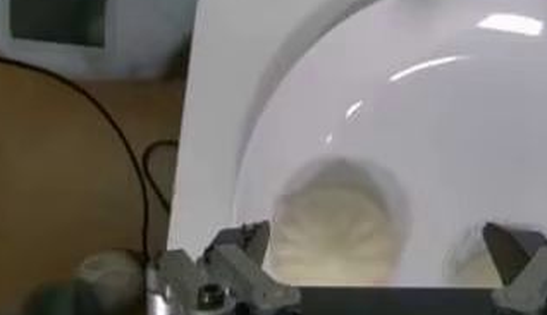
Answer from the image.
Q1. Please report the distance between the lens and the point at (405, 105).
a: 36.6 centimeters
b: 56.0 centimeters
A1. a: 36.6 centimeters

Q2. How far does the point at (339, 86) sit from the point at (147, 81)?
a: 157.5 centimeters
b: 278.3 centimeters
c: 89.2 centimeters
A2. c: 89.2 centimeters

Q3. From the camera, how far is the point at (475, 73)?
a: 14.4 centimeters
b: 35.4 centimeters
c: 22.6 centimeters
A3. b: 35.4 centimeters

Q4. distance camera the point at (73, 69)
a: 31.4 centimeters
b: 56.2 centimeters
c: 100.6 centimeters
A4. c: 100.6 centimeters

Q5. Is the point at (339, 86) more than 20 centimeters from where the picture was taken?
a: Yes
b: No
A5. a: Yes

